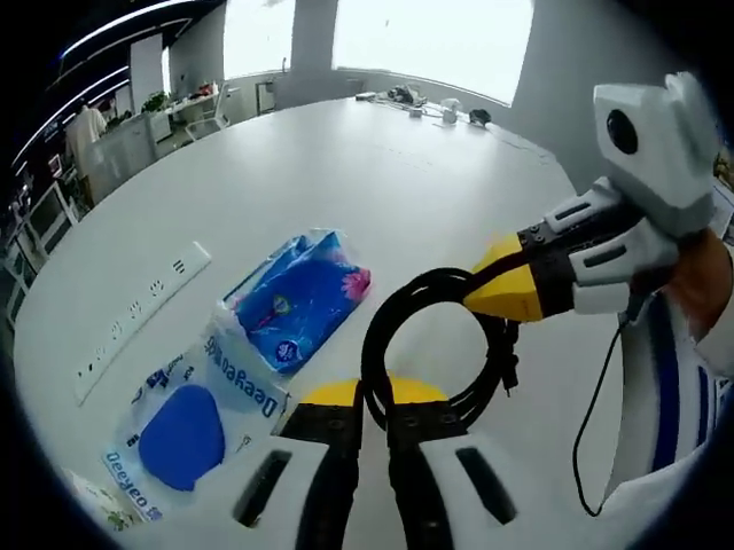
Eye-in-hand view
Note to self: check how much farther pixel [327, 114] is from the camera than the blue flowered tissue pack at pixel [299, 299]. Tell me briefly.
Roughly 528 mm farther from the camera.

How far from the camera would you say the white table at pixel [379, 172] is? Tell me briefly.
Maybe 421 mm.

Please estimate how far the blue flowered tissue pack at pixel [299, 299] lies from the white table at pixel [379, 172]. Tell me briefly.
~306 mm

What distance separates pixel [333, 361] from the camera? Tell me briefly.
Approximately 190 mm.

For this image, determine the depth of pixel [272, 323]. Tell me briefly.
Depth: 191 mm.

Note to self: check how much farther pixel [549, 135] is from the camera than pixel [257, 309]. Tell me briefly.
Around 1078 mm deeper.

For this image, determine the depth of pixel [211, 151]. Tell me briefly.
471 mm or so.

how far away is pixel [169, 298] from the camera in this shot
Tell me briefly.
Depth: 199 mm.

